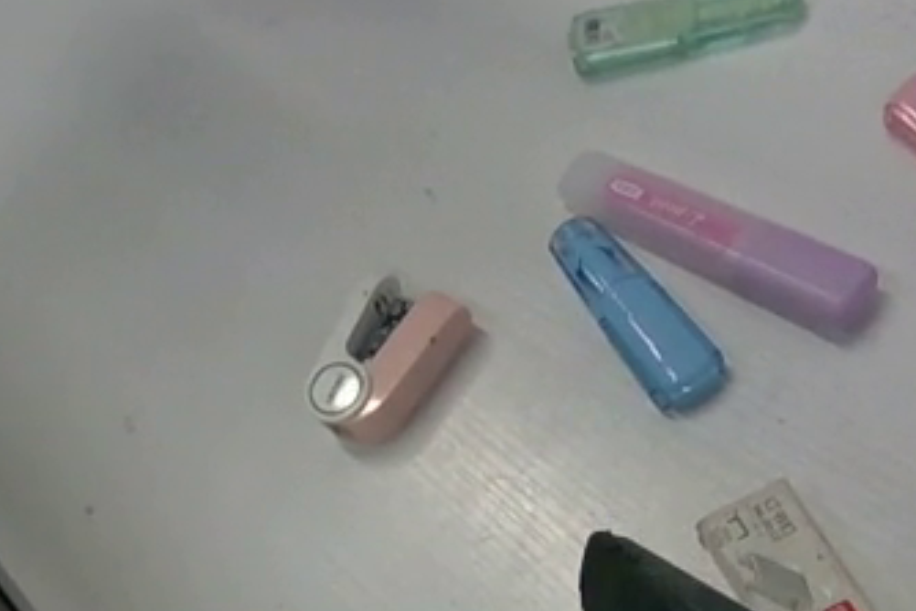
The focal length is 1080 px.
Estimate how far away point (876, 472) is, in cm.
33.3
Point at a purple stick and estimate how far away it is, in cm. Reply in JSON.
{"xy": [730, 245], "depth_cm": 36.4}
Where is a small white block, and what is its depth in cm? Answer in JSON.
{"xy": [791, 568], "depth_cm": 31.9}
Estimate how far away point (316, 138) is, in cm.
48.1
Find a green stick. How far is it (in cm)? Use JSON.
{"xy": [687, 26], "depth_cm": 40.9}
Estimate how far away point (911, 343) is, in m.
0.342
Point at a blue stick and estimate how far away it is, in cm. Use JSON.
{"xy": [634, 313], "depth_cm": 37.2}
